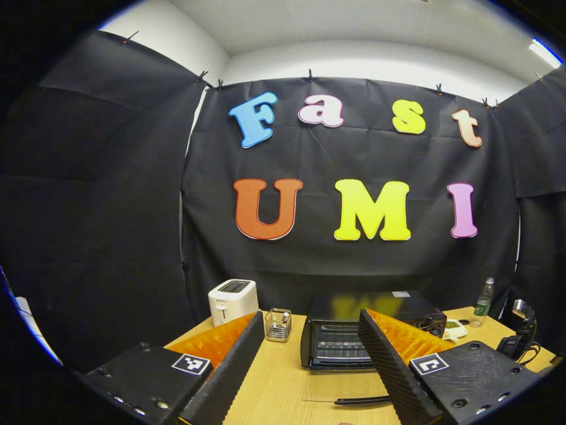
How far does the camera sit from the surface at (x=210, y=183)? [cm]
91.2cm
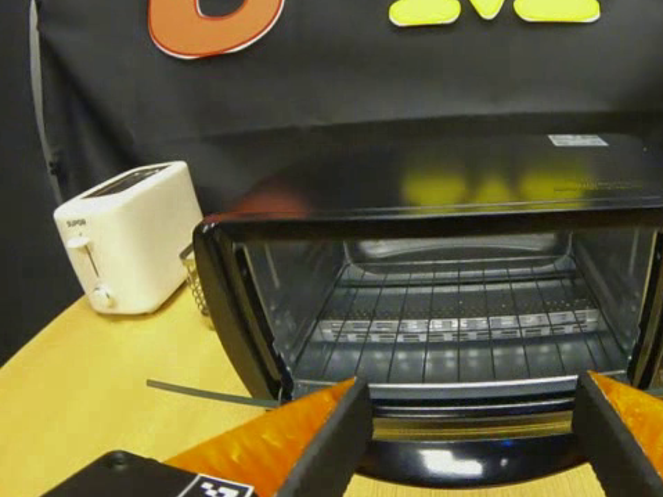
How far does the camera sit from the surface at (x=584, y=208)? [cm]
18.5cm
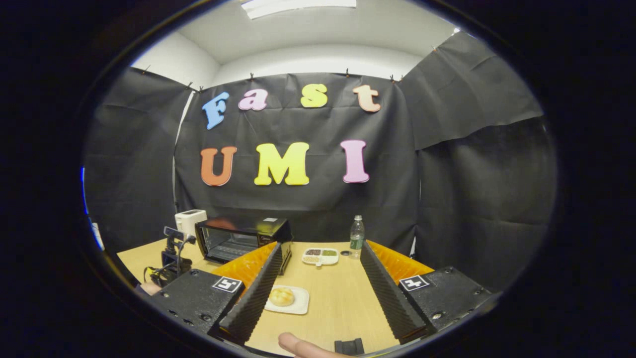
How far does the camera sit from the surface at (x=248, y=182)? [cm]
96.7cm
